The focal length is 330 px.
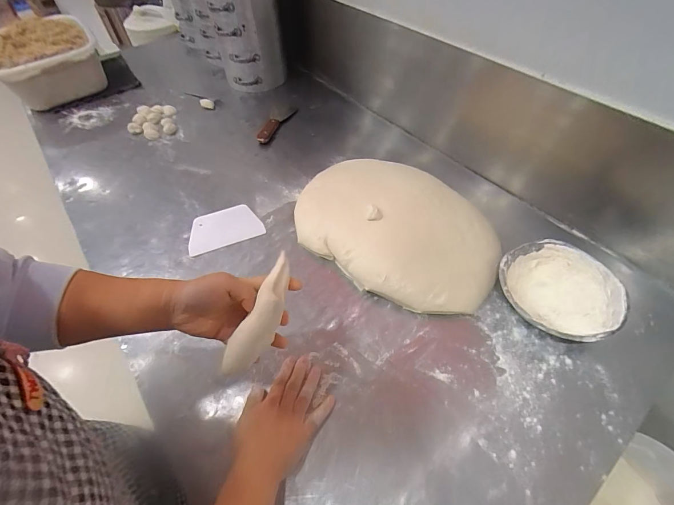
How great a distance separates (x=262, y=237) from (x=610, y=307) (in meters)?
0.591

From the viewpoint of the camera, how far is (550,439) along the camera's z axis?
1.437 ft

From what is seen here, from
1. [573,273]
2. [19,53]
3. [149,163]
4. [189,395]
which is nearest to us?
[189,395]

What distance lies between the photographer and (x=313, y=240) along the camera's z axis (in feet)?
2.036

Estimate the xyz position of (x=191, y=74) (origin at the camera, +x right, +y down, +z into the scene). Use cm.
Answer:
(-57.7, -70.7, 130.8)

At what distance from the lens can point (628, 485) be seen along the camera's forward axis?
0.607 meters

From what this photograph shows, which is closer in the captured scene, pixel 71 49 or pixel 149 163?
pixel 149 163

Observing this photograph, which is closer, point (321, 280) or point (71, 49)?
point (321, 280)

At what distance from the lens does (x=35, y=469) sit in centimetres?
19.0

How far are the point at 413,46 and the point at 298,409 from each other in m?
0.824

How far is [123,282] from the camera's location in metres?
0.383

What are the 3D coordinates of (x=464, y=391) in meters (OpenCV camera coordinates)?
(0.185, 0.202, 0.480)

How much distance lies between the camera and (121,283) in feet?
1.252

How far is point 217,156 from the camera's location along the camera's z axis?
2.697 feet

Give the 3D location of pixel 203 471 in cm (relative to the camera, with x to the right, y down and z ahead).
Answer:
(-17.3, 28.3, 42.6)

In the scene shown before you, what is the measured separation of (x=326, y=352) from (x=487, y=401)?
242mm

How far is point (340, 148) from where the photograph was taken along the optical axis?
940 millimetres

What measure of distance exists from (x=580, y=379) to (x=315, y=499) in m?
0.409

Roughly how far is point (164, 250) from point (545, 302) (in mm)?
705

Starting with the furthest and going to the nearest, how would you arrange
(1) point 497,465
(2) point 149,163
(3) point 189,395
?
1. (2) point 149,163
2. (3) point 189,395
3. (1) point 497,465

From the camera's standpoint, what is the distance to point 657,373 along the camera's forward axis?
0.536m

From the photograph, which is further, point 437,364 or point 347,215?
point 347,215

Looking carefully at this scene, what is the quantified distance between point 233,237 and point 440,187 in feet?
1.461
